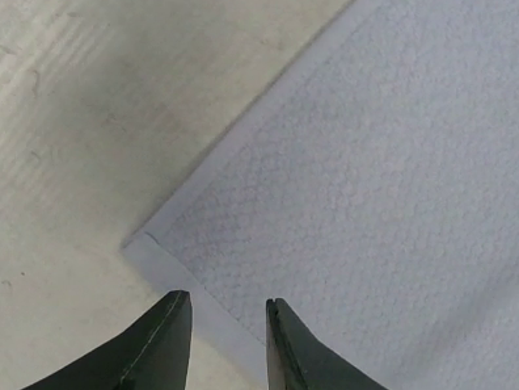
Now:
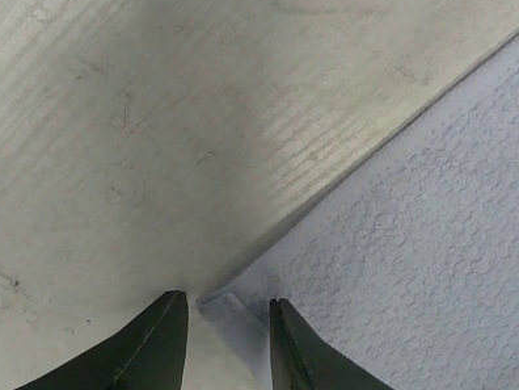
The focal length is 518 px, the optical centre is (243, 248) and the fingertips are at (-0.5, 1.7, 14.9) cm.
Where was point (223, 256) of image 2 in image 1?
[134, 207]
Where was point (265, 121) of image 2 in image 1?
[153, 87]
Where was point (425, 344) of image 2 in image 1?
[321, 276]
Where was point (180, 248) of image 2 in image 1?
[96, 201]
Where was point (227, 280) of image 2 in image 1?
[140, 225]
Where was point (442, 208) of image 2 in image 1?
[315, 149]
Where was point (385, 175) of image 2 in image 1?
[263, 123]
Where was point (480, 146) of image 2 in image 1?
[336, 93]
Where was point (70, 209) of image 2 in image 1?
out of view
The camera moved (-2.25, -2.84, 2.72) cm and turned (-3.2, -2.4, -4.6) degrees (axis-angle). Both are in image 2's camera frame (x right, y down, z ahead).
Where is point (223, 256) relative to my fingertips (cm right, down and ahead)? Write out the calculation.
In image 1: (134, 207)
Lens distortion: small
Corrected for the turn = (134, 207) rotated by (3.2, 2.4, 4.6) degrees = (161, 170)
Parallax in y = 170 - 256 = -86 px
Pixels from centre = 170 - 248 = -78 px
Depth = (focal length * move down - pixels from centre * move ahead) / parallax = (518 * (-2.84) - (-78) * 2.72) / (-86) = (-1471.12 - (-212.16)) / (-86) = -1258.96 / (-86) = 14.6 cm
Right of the camera = (x - centre x) * depth / focal length = (223 - 243) * 14.6 / 518 = -0.6 cm
Down from the camera = (y - centre y) * depth / focal length = (256 - 248) * 14.6 / 518 = 0.2 cm
Offset = (right, down, depth) - fingertips = (-0.6, 0.2, 14.6) - (-0.5, 1.7, 14.9) = (-0.1, -1.5, -0.3) cm
Would closing now pinch that exact spot? maybe
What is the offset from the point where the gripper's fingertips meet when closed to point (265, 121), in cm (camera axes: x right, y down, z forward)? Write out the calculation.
In image 1: (153, 87)
Lens distortion: small
Corrected for the turn = (153, 87) rotated by (3.2, 2.4, 4.6) degrees = (188, 50)
Parallax in x = 188 - 265 = -77 px
Pixels from centre = 188 - 243 = -55 px
Depth = (focal length * move right - pixels from centre * move ahead) / parallax = (518 * (-2.25) - (-55) * 2.72) / (-77) = (-1165.5 - (-149.6)) / (-77) = -1015.9 / (-77) = 13.2 cm
Right of the camera = (x - centre x) * depth / focal length = (265 - 243) * 13.2 / 518 = 0.6 cm
Down from the camera = (y - centre y) * depth / focal length = (121 - 248) * 13.2 / 518 = -3.2 cm
Offset = (right, down, depth) - fingertips = (0.6, -3.2, 13.2) - (-0.5, 1.7, 14.9) = (1.1, -4.9, -1.7) cm
Would closing now pinch that exact spot? no
